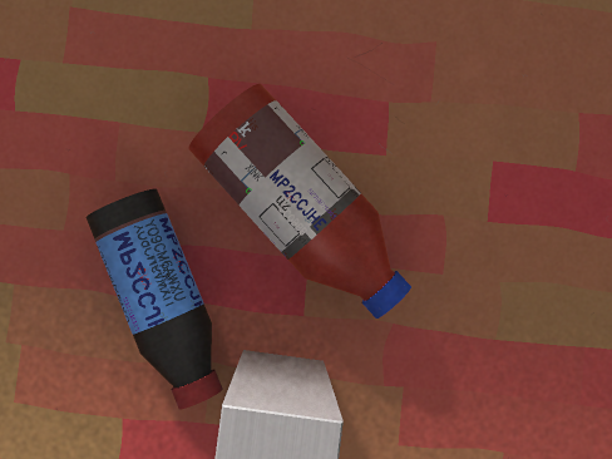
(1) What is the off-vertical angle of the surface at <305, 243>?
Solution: 57°.
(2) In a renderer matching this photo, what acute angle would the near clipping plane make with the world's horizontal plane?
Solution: 2°.
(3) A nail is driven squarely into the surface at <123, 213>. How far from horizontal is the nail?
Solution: 84°.
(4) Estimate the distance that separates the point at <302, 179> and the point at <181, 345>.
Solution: 125 mm.
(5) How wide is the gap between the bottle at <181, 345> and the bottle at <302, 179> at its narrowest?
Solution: 33 mm.
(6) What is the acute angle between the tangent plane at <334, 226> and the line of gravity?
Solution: 85°.
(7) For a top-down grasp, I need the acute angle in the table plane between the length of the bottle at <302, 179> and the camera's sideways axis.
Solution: 48°.
